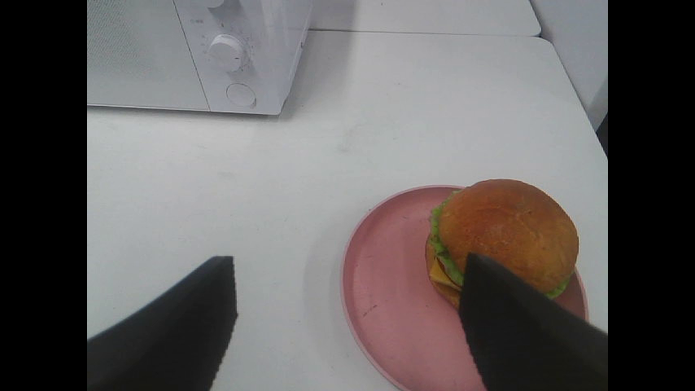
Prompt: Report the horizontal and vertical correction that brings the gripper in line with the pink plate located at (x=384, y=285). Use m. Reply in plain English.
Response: Before approaching the pink plate located at (x=384, y=285), the arm must first move 0.039 metres to the right and 0.157 metres down.

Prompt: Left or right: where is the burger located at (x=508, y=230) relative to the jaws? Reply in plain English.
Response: The side of the gripper that the burger located at (x=508, y=230) is on is the right.

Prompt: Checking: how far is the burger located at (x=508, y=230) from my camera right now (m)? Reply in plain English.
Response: From the lens, the burger located at (x=508, y=230) is about 0.299 metres away.

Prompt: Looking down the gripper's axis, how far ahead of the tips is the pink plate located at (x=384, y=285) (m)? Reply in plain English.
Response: Projected onto the approach axis, the distance from the fingertips to the pink plate located at (x=384, y=285) comes to 0.220 metres.

